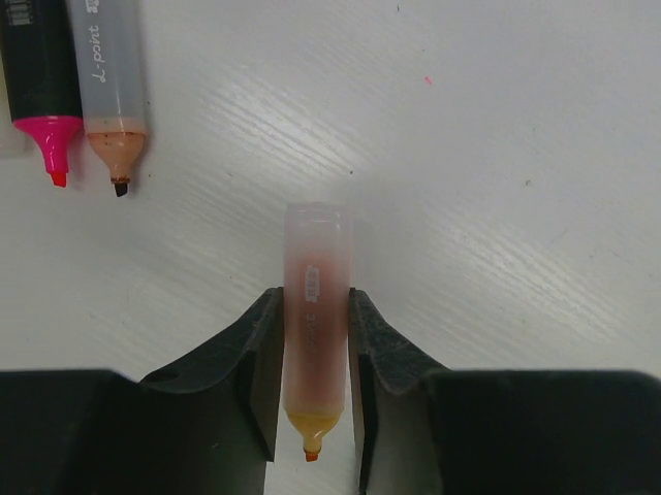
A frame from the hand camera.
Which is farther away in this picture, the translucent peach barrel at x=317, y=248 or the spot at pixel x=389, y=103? The spot at pixel x=389, y=103
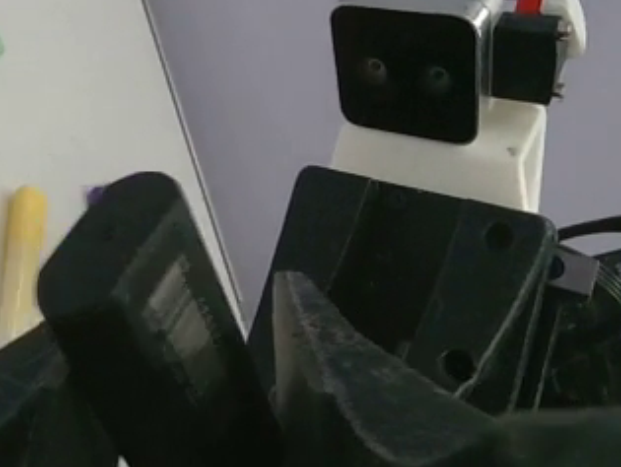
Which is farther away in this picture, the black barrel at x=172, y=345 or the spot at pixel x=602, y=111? The spot at pixel x=602, y=111
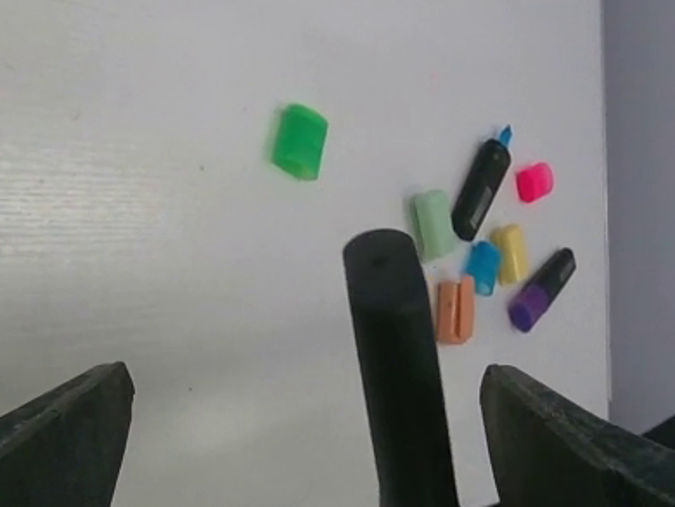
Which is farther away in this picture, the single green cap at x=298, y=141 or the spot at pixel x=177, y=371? The single green cap at x=298, y=141
